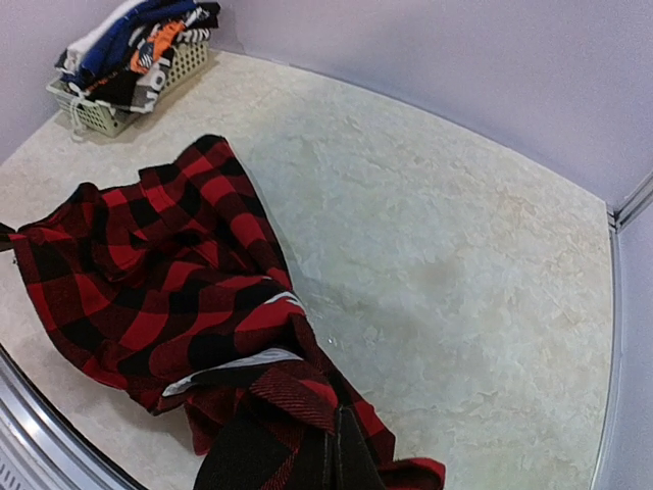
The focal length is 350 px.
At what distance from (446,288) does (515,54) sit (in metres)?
0.401

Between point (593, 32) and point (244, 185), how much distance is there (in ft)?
1.875

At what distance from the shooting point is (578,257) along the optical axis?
0.456m

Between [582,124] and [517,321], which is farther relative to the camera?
[582,124]

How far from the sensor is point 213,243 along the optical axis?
1.267 ft

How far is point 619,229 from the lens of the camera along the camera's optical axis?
0.536 m

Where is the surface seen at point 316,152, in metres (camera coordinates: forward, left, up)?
(0.516, 0.017, 0.138)

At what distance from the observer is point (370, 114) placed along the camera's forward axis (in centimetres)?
58.0

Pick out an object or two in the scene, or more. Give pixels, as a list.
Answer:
- white strip [241, 363]

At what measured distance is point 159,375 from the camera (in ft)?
0.668

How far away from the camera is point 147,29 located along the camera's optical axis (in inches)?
17.49

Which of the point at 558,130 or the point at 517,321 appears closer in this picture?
the point at 517,321

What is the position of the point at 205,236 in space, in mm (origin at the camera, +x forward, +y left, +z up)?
(396, 146, 9)

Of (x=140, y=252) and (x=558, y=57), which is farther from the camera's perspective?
(x=558, y=57)

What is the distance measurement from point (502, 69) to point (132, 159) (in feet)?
2.061

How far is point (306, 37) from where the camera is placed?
1.998 ft

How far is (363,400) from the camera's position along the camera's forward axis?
322mm

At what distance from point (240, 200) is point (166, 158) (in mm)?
194
